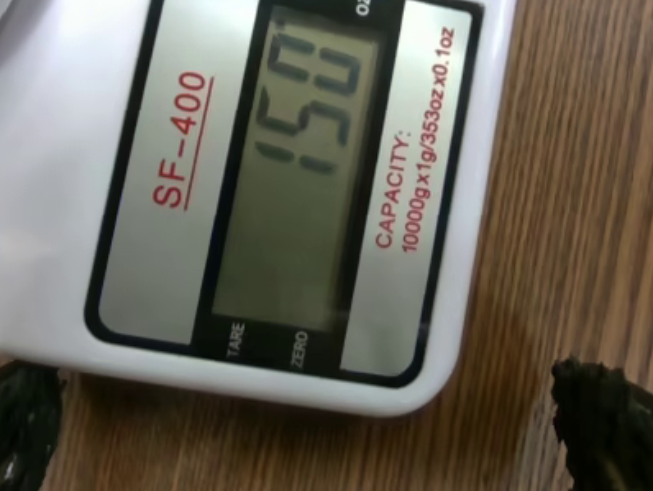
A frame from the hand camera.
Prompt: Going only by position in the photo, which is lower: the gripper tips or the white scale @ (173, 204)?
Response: The gripper tips.

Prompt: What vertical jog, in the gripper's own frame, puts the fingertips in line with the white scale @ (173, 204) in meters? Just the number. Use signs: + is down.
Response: -0.033

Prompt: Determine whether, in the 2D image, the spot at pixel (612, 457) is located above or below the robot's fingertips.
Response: Below.

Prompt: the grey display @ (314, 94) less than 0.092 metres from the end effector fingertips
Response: Yep.

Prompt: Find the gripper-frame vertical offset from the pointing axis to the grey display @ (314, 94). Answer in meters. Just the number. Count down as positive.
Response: -0.048

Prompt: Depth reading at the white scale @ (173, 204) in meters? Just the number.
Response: 0.086

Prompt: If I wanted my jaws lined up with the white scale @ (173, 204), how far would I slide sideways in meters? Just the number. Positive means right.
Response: -0.023

